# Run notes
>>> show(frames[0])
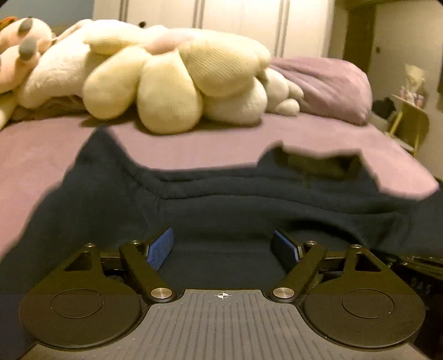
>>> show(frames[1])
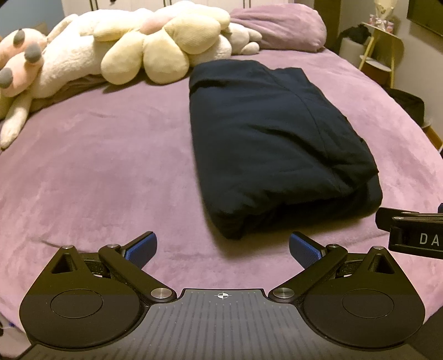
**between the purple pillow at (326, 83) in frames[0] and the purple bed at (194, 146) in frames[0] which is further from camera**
purple pillow

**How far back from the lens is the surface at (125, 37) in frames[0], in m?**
0.397

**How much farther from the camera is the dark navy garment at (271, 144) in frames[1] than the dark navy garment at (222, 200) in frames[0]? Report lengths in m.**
0.065

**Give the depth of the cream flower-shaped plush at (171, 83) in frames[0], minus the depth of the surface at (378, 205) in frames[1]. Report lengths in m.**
0.138

